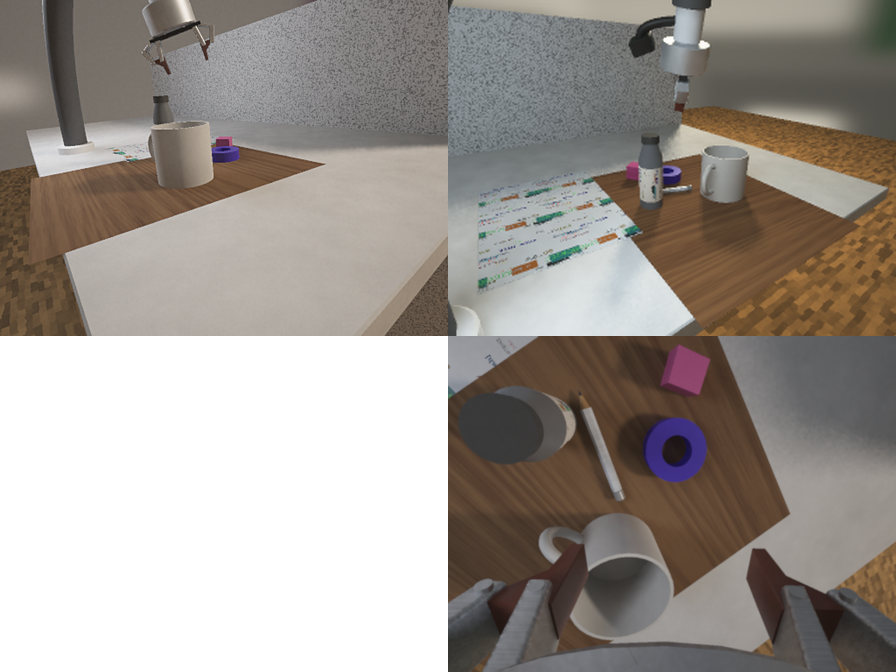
Input: Please report the distance between the lens and the mug seen at 617,582. Use m. Digits only.
Output: 0.292
Input: How far into the scene is the cube seen at 685,371, counting from the camera? Use m. Digits only.
Output: 0.214
Input: What's the camera's distance to the bottle seen at 515,425? Use m. Digits only.
Output: 0.108
Input: Tell me if the pencil seen at 600,448 is nearer to the camera than 0.4 metres. (yes/no)
Output: Yes.
Input: please estimate depth for the spot at pixel 570,449
Use m. Digits only.
Output: 0.238
